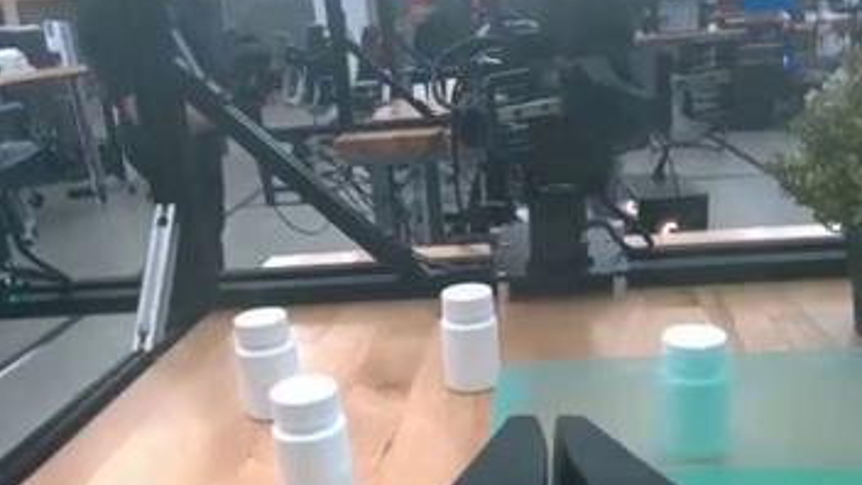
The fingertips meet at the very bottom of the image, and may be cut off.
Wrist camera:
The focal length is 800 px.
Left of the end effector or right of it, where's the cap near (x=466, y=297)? left
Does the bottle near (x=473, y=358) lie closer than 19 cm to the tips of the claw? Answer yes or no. no
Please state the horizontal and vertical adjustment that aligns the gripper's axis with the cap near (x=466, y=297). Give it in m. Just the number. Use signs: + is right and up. -0.013, -0.115
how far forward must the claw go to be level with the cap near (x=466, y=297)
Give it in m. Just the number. 0.427
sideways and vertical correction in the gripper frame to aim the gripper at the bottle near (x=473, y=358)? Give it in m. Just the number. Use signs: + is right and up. -0.008, -0.158
